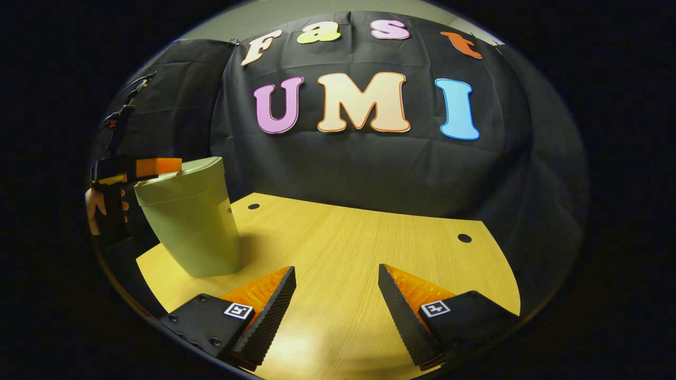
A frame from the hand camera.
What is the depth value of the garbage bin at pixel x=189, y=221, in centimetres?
23.7 cm
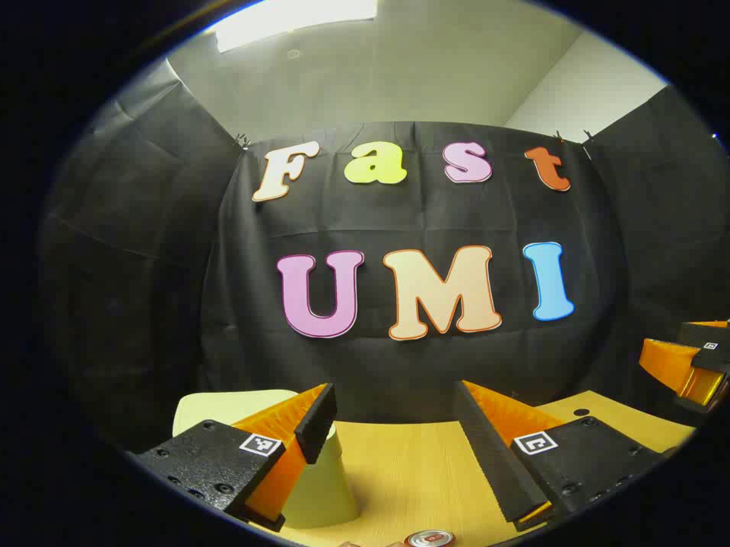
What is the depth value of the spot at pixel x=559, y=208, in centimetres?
63.2 cm
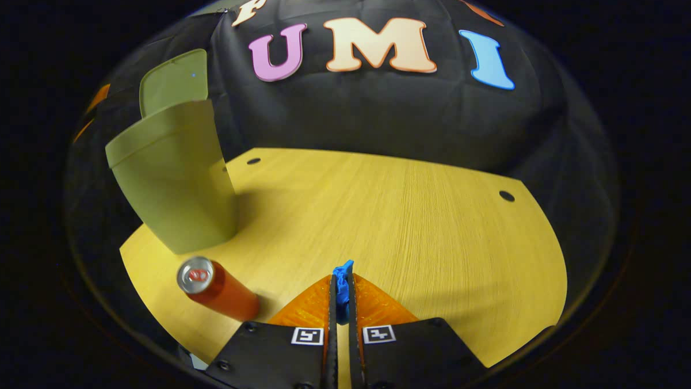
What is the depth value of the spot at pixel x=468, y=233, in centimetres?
30.1 cm
